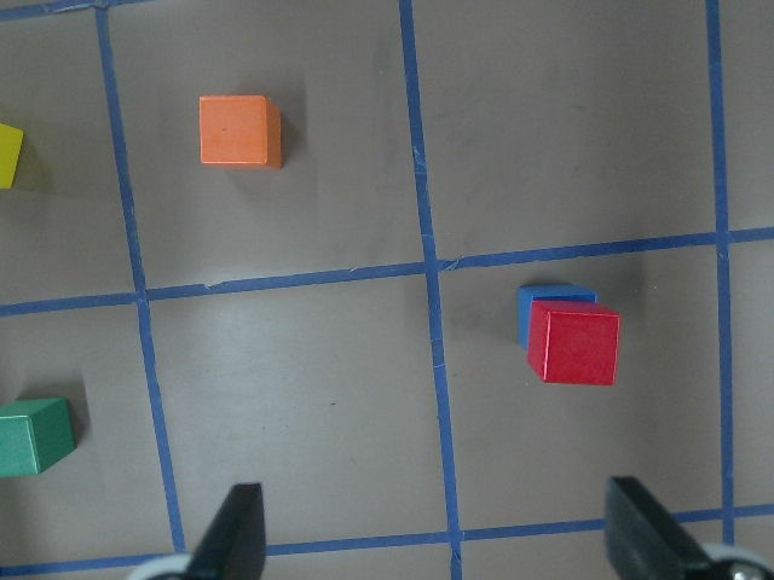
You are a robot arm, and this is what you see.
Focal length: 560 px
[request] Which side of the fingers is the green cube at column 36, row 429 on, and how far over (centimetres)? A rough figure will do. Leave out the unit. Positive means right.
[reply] -29
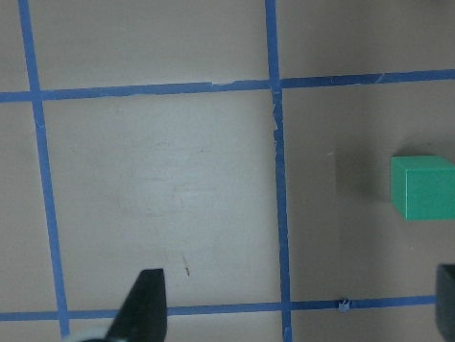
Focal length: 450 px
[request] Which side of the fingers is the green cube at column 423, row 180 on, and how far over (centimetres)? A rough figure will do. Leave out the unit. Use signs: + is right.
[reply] +13
